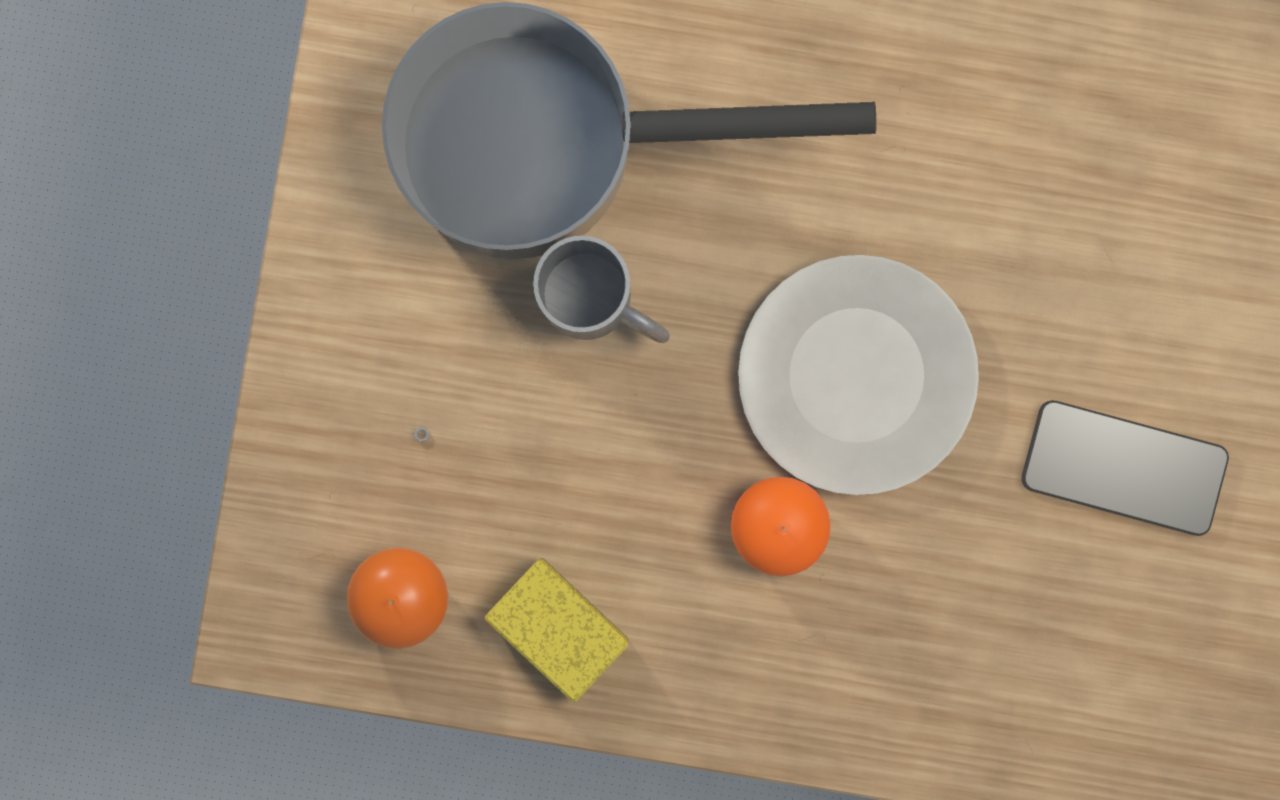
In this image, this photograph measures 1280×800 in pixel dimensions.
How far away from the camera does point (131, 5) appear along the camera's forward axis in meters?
2.437

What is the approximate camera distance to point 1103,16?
1.510 m

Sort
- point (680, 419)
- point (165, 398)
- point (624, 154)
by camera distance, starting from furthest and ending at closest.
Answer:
point (165, 398) → point (680, 419) → point (624, 154)

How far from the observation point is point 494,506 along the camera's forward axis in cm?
150.1

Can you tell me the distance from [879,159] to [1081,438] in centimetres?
25.0

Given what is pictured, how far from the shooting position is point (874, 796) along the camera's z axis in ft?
4.908

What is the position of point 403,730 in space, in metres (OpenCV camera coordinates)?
(-0.276, 0.386, 2.416)

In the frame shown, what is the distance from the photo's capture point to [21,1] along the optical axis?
7.997ft

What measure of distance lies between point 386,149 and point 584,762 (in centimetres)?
117.0

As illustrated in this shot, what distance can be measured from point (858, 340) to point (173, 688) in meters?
1.217

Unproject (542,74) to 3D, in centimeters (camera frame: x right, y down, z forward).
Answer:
(-7.1, -23.7, 150.5)

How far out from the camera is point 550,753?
2.415 meters

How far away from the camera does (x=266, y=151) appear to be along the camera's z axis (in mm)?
2433

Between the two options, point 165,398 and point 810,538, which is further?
point 165,398

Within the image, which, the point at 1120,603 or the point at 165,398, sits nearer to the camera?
the point at 1120,603

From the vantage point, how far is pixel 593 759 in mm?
2415

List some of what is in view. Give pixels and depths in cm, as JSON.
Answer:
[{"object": "plate", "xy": [858, 374], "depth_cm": 150.0}, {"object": "pot", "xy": [541, 128], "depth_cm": 150.4}]

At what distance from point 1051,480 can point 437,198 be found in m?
0.489
